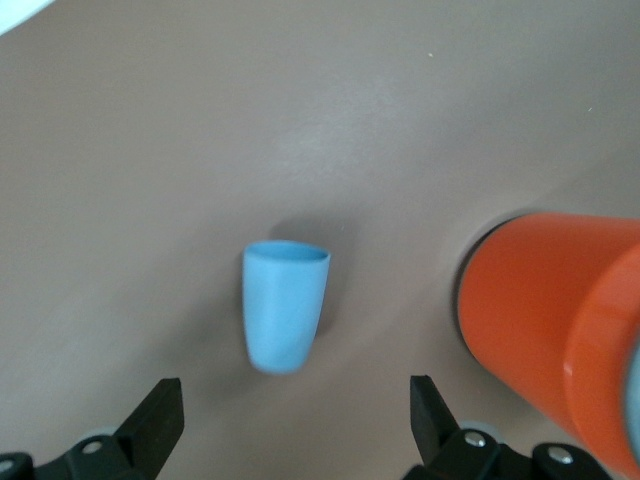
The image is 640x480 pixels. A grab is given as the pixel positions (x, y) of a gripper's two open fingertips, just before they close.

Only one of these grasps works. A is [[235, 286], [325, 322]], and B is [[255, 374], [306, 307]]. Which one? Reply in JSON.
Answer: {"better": "A", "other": "finger_hits_object"}

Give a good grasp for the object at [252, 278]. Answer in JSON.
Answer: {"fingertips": [[233, 310], [329, 311]]}

